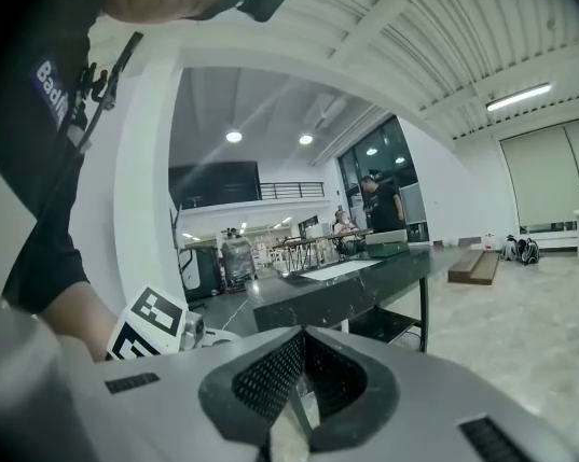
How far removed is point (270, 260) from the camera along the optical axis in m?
6.085

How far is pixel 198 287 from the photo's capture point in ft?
9.547

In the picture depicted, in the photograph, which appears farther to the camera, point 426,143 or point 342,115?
point 342,115

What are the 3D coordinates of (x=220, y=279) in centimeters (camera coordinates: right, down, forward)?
(-149.8, 102.1, 330.7)

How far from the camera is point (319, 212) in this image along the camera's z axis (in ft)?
22.990

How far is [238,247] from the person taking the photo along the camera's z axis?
3.182m

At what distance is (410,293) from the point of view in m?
1.598

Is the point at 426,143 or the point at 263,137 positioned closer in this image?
the point at 426,143

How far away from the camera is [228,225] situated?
607.4cm

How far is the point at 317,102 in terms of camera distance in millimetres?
4573

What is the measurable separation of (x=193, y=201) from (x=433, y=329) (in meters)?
7.254

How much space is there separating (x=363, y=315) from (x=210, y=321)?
1.716 metres

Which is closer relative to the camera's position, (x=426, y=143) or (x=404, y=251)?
(x=404, y=251)

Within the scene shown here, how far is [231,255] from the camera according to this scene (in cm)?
311.1

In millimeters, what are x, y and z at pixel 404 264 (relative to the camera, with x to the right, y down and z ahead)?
(563, 158, 671)

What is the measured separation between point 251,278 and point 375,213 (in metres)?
2.654

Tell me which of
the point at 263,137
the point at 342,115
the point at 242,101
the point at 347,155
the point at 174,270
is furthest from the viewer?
the point at 347,155

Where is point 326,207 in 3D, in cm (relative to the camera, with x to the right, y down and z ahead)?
(160.3, -106.1, 703.0)

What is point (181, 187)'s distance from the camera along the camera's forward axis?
5.787 m

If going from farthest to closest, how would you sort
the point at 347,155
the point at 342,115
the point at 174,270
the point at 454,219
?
the point at 347,155, the point at 342,115, the point at 454,219, the point at 174,270

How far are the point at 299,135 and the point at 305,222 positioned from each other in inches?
141.17

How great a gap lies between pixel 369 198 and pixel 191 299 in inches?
148.71

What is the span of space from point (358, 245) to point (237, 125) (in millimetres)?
5539
